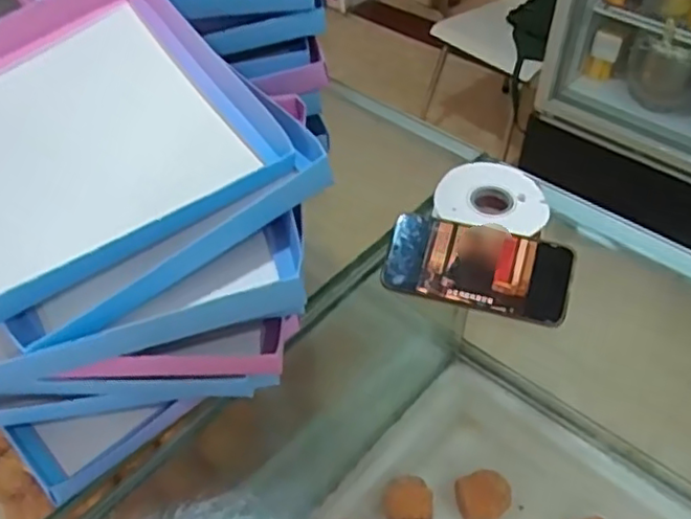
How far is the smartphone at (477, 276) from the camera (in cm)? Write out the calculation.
Edge pixels: (389, 245), (569, 287)
Physical span across the view ~ 16.4 cm
Span in the image = sqrt((569 - 389)**2 + (287 - 245)**2) = 185 px
Focal length ~ 680 px
Distance from the camera = focal length * physical span / span in the image = 680 * 16.4 / 185 = 60.3 cm
